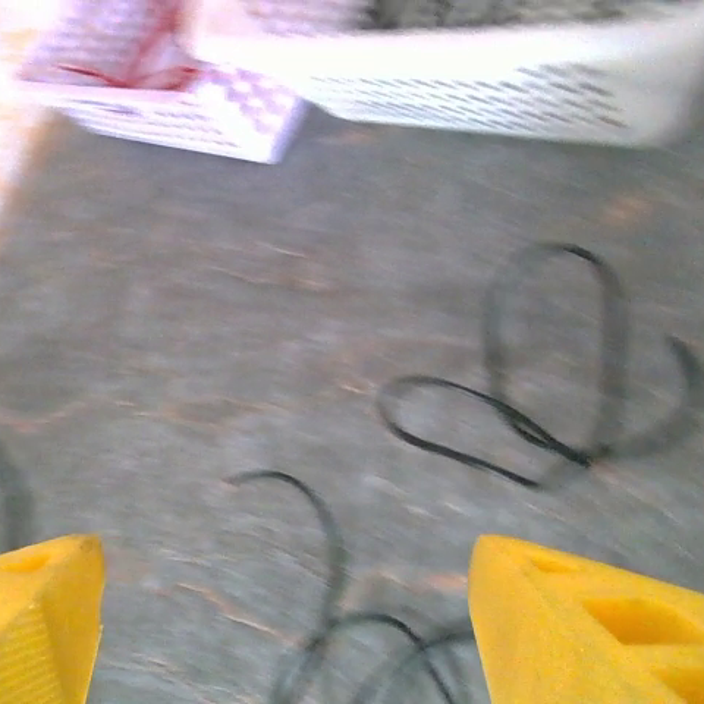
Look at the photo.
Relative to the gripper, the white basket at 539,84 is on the right.
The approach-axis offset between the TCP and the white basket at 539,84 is 174 millimetres.
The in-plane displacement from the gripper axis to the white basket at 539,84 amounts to 97 millimetres to the right and 68 millimetres up.
